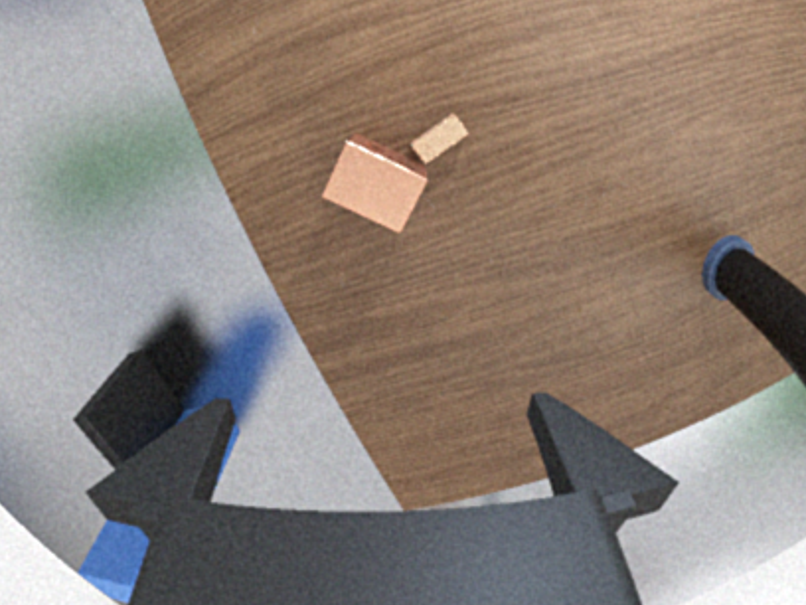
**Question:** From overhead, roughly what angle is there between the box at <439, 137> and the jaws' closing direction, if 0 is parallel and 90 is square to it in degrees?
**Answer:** 37 degrees.

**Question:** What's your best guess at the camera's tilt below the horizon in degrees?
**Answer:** 61 degrees.

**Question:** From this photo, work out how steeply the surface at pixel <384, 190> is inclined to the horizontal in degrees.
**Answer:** 0 degrees.

